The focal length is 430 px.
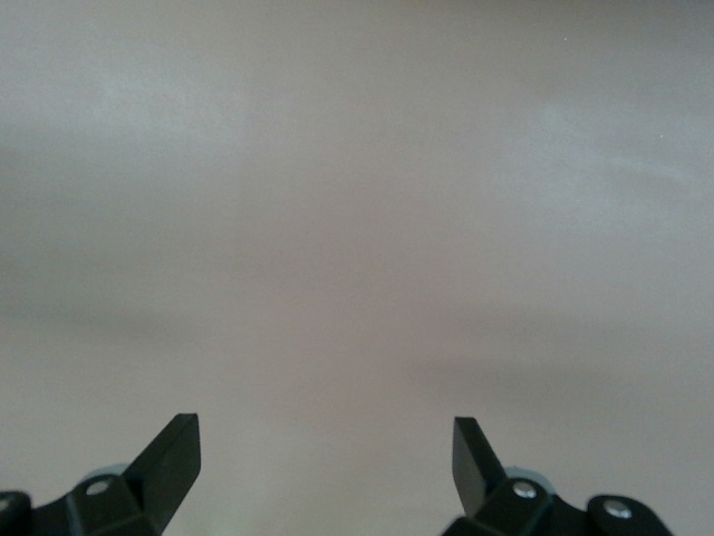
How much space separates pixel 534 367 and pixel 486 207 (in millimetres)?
229

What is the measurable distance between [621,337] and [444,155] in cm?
34.3

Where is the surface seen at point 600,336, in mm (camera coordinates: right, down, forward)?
(324, 90, 577)

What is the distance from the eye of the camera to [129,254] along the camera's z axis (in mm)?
551

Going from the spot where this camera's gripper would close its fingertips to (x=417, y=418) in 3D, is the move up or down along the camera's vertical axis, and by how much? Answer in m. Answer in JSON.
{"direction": "down", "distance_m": 0.145}

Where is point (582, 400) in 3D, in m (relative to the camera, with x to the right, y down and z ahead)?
(0.308, 0.180, 0.591)

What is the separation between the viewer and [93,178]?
0.535 metres

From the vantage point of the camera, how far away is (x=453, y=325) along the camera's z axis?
57.2 centimetres

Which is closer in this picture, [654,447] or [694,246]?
[694,246]

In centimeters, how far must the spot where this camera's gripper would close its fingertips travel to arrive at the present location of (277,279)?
40.9

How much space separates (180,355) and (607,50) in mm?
662

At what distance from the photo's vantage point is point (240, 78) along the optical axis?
0.517 m

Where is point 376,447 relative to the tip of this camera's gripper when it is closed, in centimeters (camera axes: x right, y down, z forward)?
(3.4, 18.8, 43.7)

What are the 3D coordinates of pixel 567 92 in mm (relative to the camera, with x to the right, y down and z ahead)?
(254, -217, 524)

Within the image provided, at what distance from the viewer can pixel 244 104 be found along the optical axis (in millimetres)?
522

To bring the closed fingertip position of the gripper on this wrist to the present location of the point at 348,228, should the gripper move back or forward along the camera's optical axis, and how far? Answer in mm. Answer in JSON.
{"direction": "forward", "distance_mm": 385}

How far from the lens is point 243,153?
0.532 meters

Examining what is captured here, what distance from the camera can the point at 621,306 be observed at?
1.871 feet

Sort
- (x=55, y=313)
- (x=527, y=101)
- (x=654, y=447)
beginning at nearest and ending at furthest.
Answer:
(x=527, y=101) < (x=55, y=313) < (x=654, y=447)

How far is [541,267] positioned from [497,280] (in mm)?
60

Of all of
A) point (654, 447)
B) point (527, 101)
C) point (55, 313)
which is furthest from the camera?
point (654, 447)

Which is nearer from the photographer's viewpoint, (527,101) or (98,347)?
(527,101)

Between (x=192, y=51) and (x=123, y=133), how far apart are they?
0.428 feet

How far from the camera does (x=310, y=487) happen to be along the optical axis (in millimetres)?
610

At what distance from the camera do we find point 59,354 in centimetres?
57.3

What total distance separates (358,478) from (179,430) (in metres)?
0.535

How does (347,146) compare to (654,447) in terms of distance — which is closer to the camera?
(347,146)
